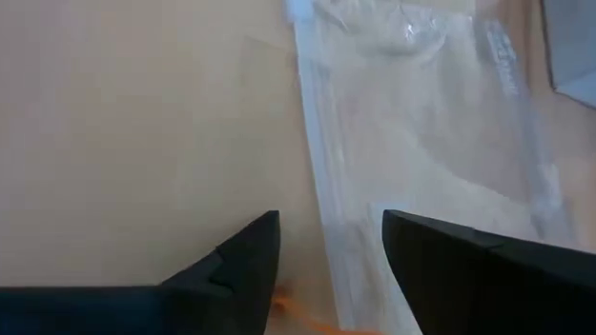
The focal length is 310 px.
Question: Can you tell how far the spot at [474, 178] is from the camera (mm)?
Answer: Approximately 154 mm.

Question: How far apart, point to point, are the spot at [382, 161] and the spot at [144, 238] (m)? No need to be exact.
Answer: Approximately 0.10 m.

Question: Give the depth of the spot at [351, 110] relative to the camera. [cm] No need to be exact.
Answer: Approximately 13 cm.

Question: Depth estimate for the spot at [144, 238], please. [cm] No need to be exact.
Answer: Approximately 9 cm.

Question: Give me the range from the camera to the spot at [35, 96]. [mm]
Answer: Approximately 92 mm.

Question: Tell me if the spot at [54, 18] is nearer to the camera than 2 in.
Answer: No.

